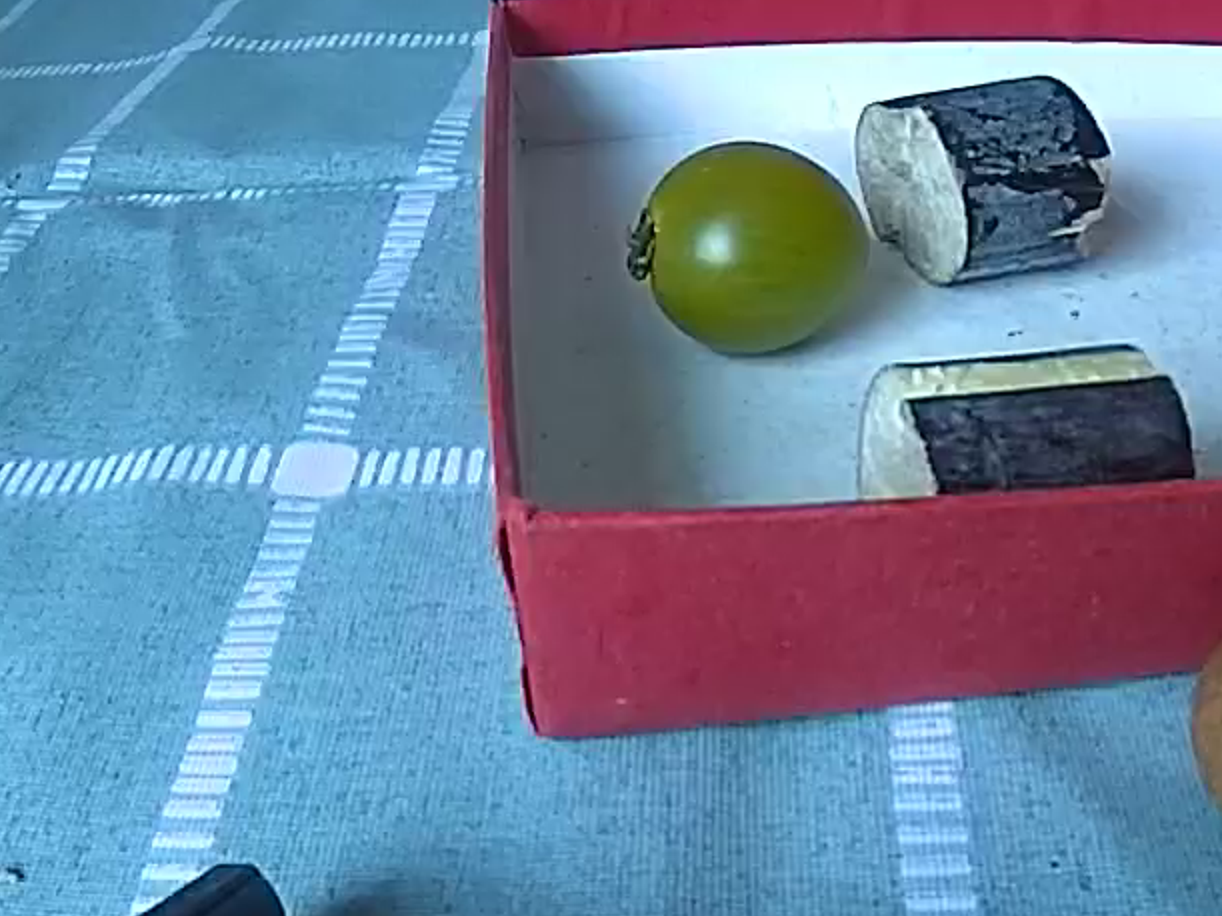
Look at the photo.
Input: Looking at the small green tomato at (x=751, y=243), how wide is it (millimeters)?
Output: The small green tomato at (x=751, y=243): about 34 millimeters.
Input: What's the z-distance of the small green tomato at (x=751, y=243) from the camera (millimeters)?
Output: Depth: 220 millimeters.
